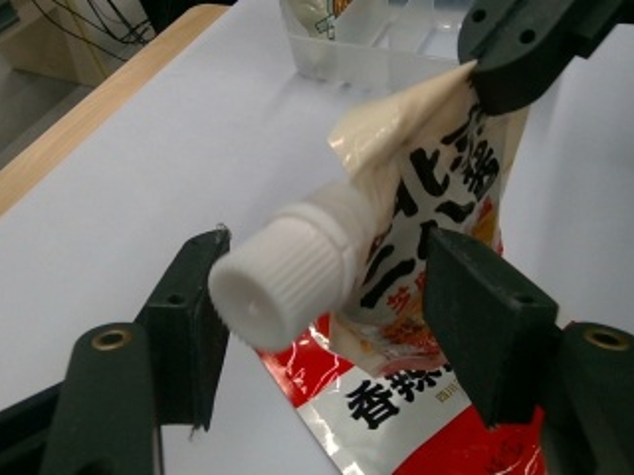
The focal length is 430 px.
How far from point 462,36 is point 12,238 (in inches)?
15.07

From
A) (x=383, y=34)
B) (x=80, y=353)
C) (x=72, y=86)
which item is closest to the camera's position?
(x=80, y=353)

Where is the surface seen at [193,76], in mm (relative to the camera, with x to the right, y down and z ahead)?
(-138, -179, 465)

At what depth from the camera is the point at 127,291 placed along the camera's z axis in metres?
0.30

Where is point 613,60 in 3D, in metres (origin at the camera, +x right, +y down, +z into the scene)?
(0.269, -0.162, 0.412)

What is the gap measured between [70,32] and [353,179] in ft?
5.47

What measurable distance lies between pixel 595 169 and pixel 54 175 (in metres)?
0.46

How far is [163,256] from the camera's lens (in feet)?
1.05

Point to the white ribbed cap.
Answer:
(284, 276)

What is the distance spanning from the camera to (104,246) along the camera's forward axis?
0.33m

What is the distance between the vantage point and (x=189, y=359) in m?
0.07

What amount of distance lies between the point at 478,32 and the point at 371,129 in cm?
3.4

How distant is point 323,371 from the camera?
25.7cm

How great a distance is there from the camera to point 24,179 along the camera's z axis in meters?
0.42

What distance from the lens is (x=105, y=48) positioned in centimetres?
156.4

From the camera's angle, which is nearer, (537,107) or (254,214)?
(254,214)

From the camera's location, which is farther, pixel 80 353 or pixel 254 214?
pixel 254 214

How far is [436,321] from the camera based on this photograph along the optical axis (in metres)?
0.09
